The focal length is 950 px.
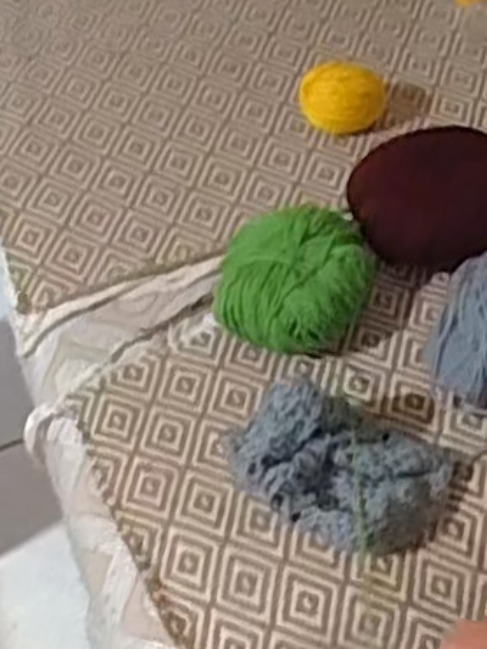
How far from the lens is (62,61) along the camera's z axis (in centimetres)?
78.2

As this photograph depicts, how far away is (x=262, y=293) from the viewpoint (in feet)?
1.80

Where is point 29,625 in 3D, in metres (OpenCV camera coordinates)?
(-0.195, 0.277, 0.888)

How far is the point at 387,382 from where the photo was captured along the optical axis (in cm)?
56.4

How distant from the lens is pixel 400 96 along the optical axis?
72.3 cm

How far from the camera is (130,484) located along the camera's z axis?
0.55 meters

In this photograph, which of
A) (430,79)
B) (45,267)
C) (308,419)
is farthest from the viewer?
(430,79)

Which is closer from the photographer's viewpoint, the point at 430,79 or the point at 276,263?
the point at 276,263

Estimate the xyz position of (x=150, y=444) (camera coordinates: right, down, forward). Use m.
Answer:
(-0.053, 0.070, 0.557)

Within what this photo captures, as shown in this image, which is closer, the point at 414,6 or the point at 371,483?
the point at 371,483

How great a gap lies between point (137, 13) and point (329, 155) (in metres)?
0.23

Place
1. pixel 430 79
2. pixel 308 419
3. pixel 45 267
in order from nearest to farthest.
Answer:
pixel 308 419 → pixel 45 267 → pixel 430 79

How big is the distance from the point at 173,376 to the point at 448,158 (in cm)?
22.4

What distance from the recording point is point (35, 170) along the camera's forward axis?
0.70 meters

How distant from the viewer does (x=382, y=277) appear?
23.87 inches

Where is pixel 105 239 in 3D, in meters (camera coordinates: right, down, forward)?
(-0.091, -0.057, 0.656)

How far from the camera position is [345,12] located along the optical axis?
0.78 m

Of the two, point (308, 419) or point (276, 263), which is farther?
point (276, 263)

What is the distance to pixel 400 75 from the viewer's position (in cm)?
73.8

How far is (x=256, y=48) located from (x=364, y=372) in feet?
1.07

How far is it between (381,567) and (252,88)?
40.1 cm

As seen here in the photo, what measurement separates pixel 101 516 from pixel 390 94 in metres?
0.39

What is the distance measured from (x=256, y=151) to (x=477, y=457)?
28.8cm
